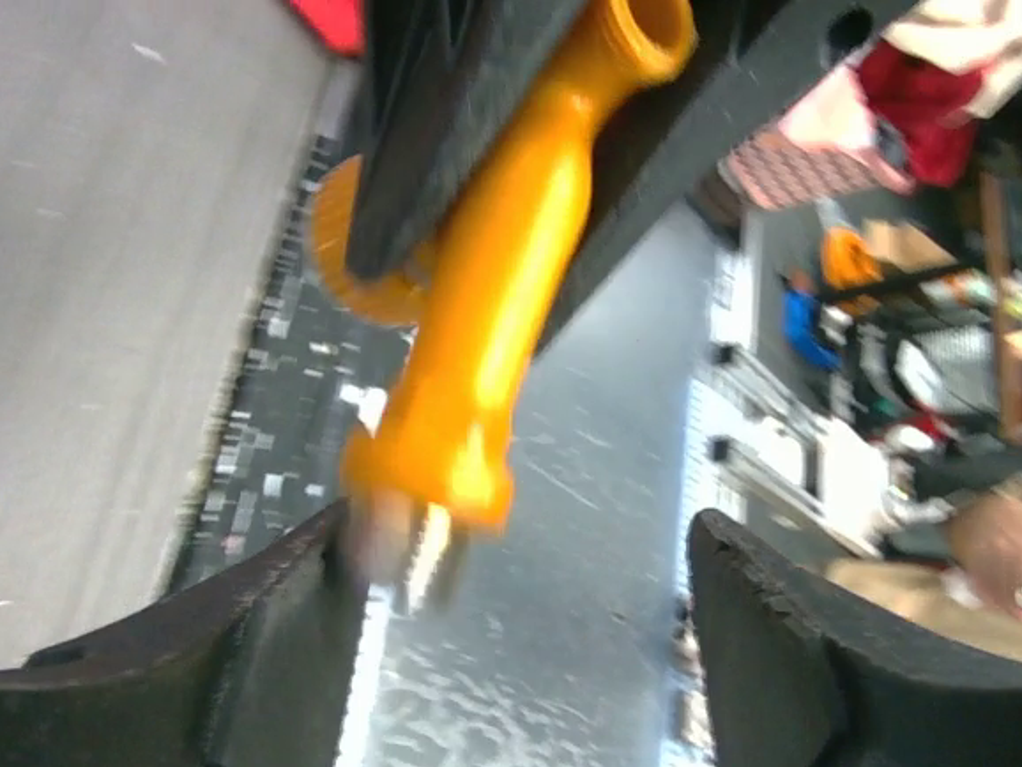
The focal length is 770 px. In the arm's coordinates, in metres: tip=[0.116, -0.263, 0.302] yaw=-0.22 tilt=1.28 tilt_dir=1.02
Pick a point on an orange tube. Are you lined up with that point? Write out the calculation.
Orange tube: pixel (430, 458)
Going straight down, the gripper lands at: (51, 582)
Error right in the image ≈ -0.039 m (measured parallel to the ground, though from here the point appears right of the landing spot)
Error up in the image ≈ 0.004 m
Image right, in the arm's axes = (cos(yaw), sin(yaw)) = (cos(-0.22), sin(-0.22)) = (0.976, -0.218)
Image up, in the arm's axes = (-sin(yaw), cos(yaw)) = (0.218, 0.976)
Move = error right × image right + error up × image up = -0.039 × (0.976, -0.218) + 0.004 × (0.218, 0.976) = (-0.037, 0.012) m
Goal = tip + move = (0.116, -0.263) + (-0.037, 0.012) = (0.079, -0.251) m
Length of the move = √((-0.037)² + 0.012²) = 0.039 m
Lined up (within 0.02 m)? 0.039 ≥ 0.02, so no
